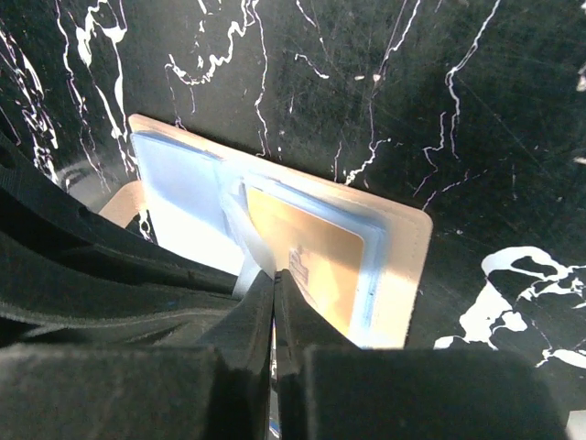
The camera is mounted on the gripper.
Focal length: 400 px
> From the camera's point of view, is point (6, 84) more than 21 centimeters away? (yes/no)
Yes.
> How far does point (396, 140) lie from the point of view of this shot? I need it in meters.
0.120
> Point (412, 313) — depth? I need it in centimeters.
15.8
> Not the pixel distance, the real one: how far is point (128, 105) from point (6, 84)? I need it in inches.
6.8
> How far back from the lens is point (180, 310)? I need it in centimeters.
13.6
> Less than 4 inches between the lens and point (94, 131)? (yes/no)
No.
